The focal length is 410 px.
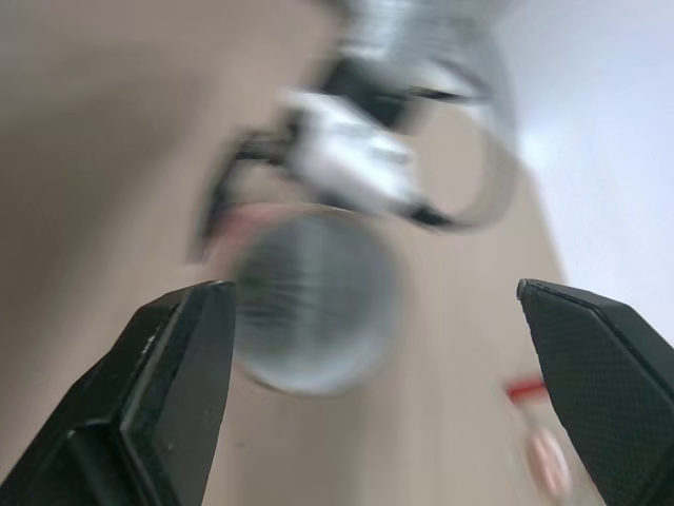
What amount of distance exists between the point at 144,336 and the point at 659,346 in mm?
82

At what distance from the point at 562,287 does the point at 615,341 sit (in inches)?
0.94

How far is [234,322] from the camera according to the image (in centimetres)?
9.7

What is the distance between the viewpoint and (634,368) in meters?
0.06

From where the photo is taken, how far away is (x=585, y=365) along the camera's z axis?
75mm

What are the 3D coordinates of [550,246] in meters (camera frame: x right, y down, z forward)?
(0.342, -0.015, 0.659)

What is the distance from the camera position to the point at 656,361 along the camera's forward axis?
6.2cm

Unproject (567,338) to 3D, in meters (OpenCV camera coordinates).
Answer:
(0.046, 0.017, 0.081)

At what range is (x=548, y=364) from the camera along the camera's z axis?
8.9 cm

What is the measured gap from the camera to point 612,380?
6.7 centimetres

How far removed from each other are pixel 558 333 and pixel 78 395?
8.6cm

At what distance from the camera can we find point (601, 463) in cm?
7.0

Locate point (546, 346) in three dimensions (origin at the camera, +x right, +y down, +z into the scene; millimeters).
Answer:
(46, 20, 90)

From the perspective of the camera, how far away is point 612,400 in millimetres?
67

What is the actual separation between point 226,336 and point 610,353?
0.240 ft

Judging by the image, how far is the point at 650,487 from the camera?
6.2cm

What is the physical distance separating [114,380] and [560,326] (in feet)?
0.27
